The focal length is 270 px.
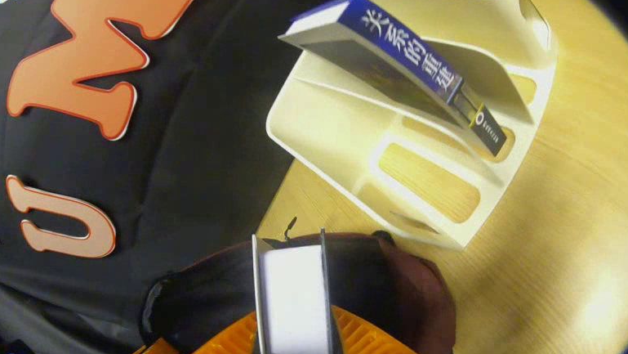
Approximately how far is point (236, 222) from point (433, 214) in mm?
487

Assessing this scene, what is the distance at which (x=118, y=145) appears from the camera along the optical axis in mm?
393

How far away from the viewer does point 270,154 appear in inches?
23.70

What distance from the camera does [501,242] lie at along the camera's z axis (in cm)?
22.5

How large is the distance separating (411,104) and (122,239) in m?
0.63

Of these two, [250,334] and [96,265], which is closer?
[250,334]

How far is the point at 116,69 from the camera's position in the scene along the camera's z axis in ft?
1.05

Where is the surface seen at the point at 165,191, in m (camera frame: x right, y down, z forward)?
(-0.316, 0.030, 0.493)

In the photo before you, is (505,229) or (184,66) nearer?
(505,229)

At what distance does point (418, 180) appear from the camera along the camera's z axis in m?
0.35

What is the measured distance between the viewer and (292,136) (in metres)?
0.34

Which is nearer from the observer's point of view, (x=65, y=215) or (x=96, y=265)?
(x=65, y=215)

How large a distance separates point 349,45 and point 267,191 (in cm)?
51.6

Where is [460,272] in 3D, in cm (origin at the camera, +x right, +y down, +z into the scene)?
(17.8, 12.1, 25.4)

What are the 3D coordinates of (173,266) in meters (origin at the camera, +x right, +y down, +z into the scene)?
(-0.361, 0.257, 0.568)

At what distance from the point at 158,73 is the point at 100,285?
591mm

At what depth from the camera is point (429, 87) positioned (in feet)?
0.59

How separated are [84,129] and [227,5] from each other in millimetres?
369

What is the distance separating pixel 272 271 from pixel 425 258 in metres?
0.25

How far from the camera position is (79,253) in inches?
15.49

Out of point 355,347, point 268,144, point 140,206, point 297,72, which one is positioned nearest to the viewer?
point 355,347

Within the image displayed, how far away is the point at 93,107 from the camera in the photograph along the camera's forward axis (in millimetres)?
329

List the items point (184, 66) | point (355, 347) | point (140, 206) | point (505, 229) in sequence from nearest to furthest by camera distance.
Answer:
point (355, 347), point (505, 229), point (184, 66), point (140, 206)
